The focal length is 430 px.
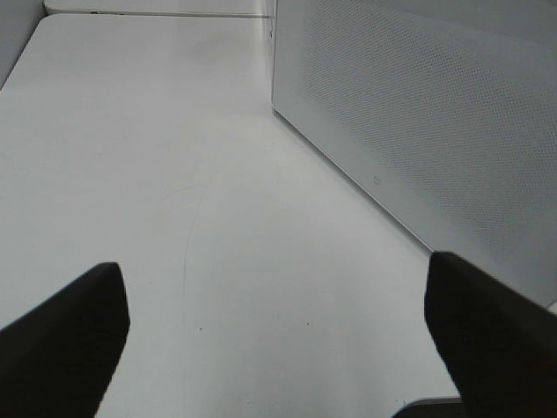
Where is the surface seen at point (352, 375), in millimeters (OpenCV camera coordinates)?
(57, 129, 345)

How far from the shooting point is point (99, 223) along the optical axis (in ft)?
1.389

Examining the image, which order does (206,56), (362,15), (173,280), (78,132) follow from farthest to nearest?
(206,56), (78,132), (173,280), (362,15)

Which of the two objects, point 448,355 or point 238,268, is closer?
point 448,355

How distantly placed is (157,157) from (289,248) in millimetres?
185

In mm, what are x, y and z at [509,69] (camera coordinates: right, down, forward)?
(145, -88, 272)

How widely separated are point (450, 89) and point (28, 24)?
604mm

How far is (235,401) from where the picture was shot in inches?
12.96

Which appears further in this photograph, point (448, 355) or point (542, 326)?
point (448, 355)

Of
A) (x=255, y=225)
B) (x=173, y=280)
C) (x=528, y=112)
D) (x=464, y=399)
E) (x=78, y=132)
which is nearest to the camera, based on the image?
(x=464, y=399)

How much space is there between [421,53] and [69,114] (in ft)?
1.341

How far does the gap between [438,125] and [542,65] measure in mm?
90

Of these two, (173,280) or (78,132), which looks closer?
(173,280)

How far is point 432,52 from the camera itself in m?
0.311

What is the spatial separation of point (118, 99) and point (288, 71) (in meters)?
0.224

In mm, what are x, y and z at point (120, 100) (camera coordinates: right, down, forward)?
(-199, -136, 541)

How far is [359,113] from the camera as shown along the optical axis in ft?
1.334

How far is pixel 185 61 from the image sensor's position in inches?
23.59

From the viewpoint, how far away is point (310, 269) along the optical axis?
40.1 centimetres

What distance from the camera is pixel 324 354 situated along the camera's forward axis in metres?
0.354

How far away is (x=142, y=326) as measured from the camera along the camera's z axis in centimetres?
36.2

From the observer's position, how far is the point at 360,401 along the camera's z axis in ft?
1.094

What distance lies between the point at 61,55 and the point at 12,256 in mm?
329
